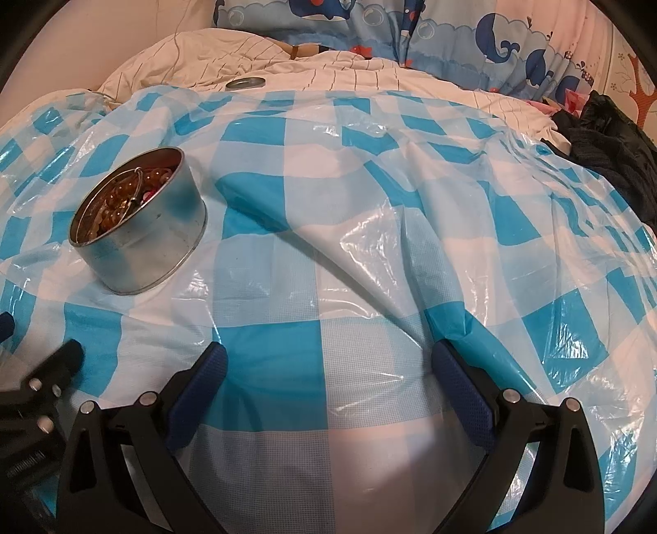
From the camera's viewpoint, the farther of the spot at pixel [414, 149] and the spot at pixel [387, 434] is the spot at pixel [414, 149].
The 3D distance between the spot at pixel [455, 159] and the spot at pixel [387, 434] comes to 24.4 cm.
Relative to the camera, the spot at pixel [132, 218] sits at a depth of 9.5 cm.
Straight-line distance, the spot at pixel [335, 181] to the spot at pixel [132, 218]: 10.9 cm.
Depth-wise, the spot at pixel [237, 134] exceeds the spot at pixel [335, 181] by 5.3 cm.
Of the spot at pixel [441, 235] and the spot at pixel [455, 159], nearest the camera position is the spot at pixel [441, 235].
